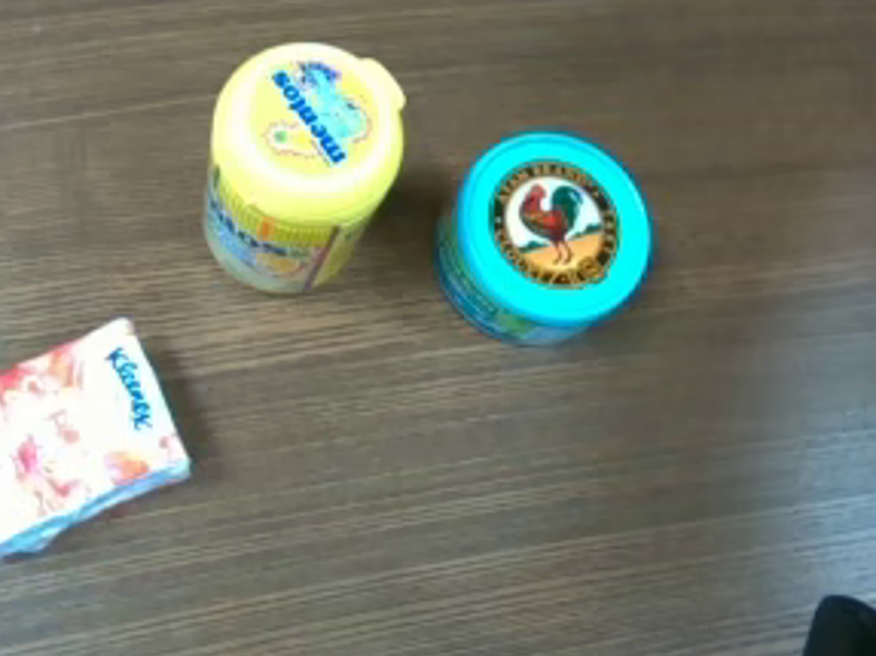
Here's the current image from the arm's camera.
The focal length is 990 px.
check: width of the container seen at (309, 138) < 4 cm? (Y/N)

N

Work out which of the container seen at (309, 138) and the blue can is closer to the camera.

container

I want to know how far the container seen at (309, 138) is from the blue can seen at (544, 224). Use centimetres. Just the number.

11.3

